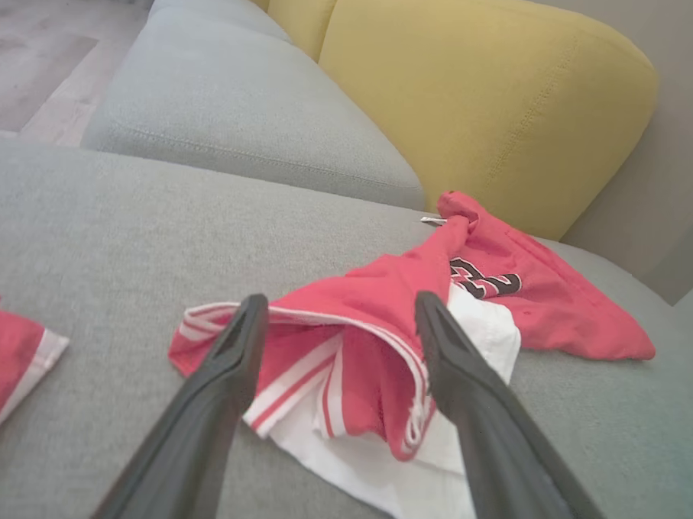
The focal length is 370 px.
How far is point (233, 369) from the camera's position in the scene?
0.08 m

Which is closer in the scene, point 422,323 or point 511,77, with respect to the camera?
point 422,323

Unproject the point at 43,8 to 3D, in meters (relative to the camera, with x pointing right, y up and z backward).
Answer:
(-1.675, 1.396, -1.983)

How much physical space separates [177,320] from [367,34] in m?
1.14

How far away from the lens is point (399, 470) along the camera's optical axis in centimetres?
18.6

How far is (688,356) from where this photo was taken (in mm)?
423

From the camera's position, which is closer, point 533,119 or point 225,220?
point 225,220

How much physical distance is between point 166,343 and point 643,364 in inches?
16.64

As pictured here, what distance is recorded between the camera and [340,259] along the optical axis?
313 mm

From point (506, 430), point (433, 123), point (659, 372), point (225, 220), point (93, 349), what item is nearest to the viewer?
point (506, 430)

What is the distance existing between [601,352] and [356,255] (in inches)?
9.27

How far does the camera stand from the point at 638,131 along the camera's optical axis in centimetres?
67.4

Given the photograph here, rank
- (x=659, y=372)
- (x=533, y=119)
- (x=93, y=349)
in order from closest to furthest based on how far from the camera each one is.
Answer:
(x=93, y=349) → (x=659, y=372) → (x=533, y=119)

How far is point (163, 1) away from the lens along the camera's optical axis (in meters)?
1.46

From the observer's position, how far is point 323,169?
0.60 m

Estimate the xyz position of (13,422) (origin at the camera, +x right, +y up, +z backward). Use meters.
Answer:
(-0.137, -0.067, -0.143)

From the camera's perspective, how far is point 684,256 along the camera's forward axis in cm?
69.9

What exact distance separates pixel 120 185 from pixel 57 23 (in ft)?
7.62

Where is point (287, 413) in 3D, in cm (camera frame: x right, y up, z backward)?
(-2.9, -7.6, -18.2)

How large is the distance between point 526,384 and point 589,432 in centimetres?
5.1

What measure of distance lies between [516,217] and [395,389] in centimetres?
64.5

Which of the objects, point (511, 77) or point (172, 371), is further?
point (511, 77)

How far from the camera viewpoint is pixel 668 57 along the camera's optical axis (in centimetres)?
69.4
